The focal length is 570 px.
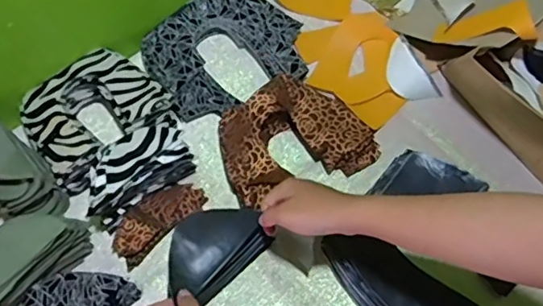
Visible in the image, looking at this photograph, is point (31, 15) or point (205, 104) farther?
point (205, 104)

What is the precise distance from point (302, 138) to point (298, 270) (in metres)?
0.16

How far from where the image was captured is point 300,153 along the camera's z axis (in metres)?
0.71

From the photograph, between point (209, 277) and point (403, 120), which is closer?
point (209, 277)

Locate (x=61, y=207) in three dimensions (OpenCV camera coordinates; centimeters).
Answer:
(-24.9, 6.4, 67.8)

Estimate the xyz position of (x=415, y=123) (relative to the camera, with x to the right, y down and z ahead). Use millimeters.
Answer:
(185, -38, 736)

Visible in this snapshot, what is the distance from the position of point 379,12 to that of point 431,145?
0.21 m

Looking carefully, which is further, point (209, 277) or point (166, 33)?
point (166, 33)

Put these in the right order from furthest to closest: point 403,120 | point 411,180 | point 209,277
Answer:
point 403,120 → point 411,180 → point 209,277

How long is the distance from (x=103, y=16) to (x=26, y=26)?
0.317 ft

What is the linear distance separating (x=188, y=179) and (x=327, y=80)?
234 millimetres

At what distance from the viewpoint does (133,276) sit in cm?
64.6

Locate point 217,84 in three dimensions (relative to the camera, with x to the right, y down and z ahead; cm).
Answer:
(-7.0, -9.0, 75.1)

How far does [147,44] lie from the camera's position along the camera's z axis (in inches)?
30.06

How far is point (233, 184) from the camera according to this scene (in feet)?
2.24

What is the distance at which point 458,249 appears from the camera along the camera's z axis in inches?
18.83

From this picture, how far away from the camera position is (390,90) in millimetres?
744

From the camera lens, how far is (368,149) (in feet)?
2.30

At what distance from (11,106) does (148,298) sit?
0.962 feet

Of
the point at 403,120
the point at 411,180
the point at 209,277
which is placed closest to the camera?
the point at 209,277

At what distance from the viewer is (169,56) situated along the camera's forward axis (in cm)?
75.2

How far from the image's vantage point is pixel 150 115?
2.271 ft

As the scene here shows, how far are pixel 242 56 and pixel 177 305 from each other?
35.8 cm
